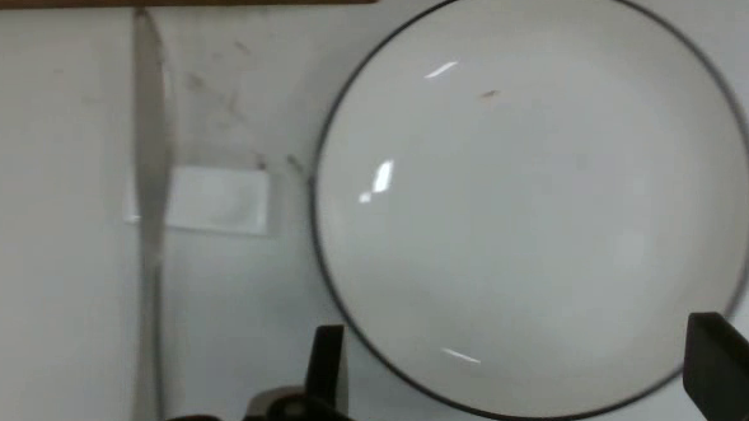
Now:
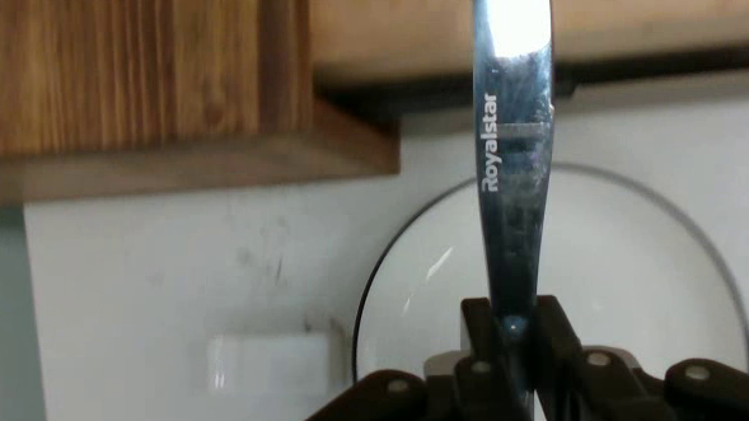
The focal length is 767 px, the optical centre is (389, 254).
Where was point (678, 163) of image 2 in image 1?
[680, 10]
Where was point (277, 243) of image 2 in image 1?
[234, 70]
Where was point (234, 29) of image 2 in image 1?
out of view
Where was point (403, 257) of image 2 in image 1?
[376, 83]
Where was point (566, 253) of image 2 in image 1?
[552, 97]
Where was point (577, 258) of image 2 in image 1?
[564, 103]
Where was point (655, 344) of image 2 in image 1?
[636, 199]
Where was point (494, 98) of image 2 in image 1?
out of view
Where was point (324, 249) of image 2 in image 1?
[286, 80]
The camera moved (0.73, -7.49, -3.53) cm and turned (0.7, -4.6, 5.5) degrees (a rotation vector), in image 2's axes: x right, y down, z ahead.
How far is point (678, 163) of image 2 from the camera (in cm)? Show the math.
Match in image 1: (680, 10)
Lens distortion: small
With the camera's turn undone = (680, 10) rotated by (-0.7, 4.6, -5.5) degrees = (726, -18)
Shift in y = -18 - 163 = -181 px
Pixels from centre = -18 - 254 = -272 px
Depth = (focal length * move down - pixels from centre * move ahead) / shift = (767 * (-7.49) - (-272) * (-3.53)) / (-181) = (-5744.83 - 960.16) / (-181) = -6704.99 / (-181) = 37.0 cm
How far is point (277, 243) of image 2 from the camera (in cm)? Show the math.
Match in image 1: (234, 70)
Lens distortion: small
With the camera's turn undone = (234, 70) rotated by (-0.7, 4.6, -5.5) degrees = (281, 95)
Shift in y = 95 - 243 = -148 px
Pixels from centre = 95 - 254 = -159 px
Depth = (focal length * move down - pixels from centre * move ahead) / shift = (767 * (-7.49) - (-159) * (-3.53)) / (-148) = (-5744.83 - 561.27) / (-148) = -6306.1 / (-148) = 42.6 cm
